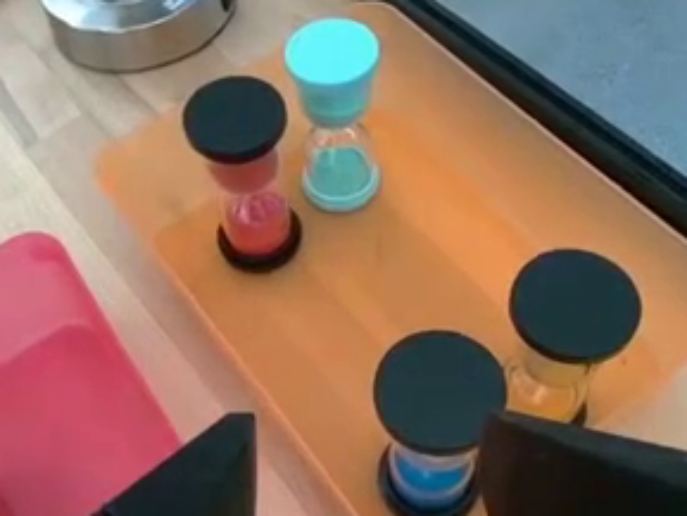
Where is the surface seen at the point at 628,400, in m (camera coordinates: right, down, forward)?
(0.135, 0.068, 0.367)

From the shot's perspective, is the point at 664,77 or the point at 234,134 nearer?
the point at 234,134

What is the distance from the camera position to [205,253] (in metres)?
0.430

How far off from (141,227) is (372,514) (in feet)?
0.686

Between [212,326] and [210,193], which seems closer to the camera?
[212,326]

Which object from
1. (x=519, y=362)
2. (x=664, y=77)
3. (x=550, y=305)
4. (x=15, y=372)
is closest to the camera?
(x=550, y=305)

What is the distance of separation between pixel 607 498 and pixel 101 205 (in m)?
0.421

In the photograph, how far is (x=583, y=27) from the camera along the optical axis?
5.574 ft

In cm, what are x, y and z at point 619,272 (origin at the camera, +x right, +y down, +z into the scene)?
(10.3, 0.6, 29.4)

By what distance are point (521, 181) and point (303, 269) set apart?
13.4 centimetres

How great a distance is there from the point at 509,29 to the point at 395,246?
1405mm

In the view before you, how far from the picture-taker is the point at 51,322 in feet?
1.302

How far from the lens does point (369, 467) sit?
0.356 meters

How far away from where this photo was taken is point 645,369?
376 millimetres

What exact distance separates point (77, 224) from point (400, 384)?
0.256m

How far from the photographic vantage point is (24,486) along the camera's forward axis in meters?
0.357

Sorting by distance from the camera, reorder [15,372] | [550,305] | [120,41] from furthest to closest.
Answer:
[120,41] → [15,372] → [550,305]

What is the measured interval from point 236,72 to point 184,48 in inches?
1.54

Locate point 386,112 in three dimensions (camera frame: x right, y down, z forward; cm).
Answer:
(2.5, -8.8, 48.2)

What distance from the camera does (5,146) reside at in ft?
1.589

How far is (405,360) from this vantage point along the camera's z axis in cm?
27.6

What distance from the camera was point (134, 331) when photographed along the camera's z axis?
1.324 feet
